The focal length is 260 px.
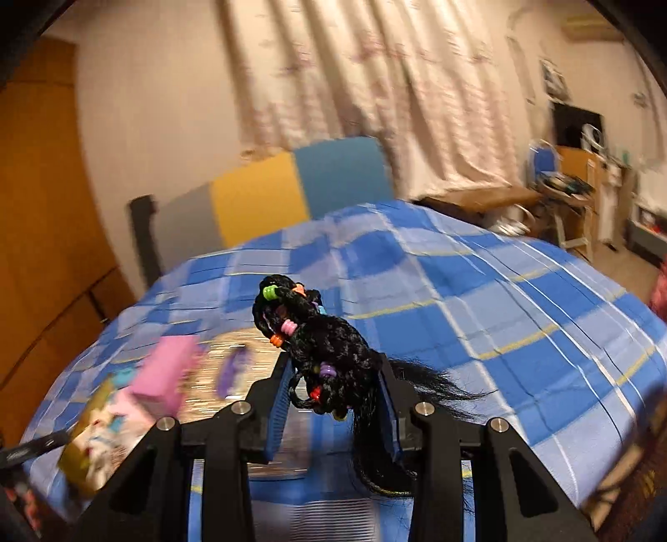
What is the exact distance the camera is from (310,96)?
946 millimetres

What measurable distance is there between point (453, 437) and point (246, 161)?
1358 millimetres

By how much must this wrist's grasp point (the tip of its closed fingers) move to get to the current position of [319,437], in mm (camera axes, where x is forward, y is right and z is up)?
(134, -15, -133)

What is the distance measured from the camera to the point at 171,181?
1.117 metres

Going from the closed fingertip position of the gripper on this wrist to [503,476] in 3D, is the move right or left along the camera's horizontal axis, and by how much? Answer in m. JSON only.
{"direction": "right", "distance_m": 0.044}

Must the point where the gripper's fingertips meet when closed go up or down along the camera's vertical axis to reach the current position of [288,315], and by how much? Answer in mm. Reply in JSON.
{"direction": "up", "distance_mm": 25}

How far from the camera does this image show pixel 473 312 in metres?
0.395

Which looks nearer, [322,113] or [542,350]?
[542,350]

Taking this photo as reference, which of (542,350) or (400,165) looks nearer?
(542,350)

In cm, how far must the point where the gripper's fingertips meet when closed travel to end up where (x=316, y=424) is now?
20.0

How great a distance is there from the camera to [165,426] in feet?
0.198

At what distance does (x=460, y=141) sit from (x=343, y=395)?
4.646 feet

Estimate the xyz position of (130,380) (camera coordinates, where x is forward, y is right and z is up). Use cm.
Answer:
(34.6, -37.5, -16.6)

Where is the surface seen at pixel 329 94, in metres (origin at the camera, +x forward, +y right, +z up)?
(0.961, -0.010, 0.943)

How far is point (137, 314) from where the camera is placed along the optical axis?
0.762m

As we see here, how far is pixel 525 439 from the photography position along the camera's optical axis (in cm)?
18.3

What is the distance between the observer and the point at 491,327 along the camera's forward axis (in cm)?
35.3

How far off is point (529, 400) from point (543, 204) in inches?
65.06

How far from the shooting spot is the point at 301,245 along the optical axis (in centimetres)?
87.5

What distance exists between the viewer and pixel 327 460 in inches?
9.16

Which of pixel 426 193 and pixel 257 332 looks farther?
pixel 426 193

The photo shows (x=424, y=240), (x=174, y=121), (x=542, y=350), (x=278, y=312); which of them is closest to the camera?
(x=278, y=312)

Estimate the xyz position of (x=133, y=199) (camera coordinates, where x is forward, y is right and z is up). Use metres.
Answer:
(1.024, -1.083, 0.501)

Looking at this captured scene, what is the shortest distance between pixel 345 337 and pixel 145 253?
4.712 feet

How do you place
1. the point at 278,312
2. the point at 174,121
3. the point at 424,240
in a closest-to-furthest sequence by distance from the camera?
the point at 278,312 < the point at 424,240 < the point at 174,121

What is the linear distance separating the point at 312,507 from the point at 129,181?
66.58 inches

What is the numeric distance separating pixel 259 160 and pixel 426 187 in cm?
84.2
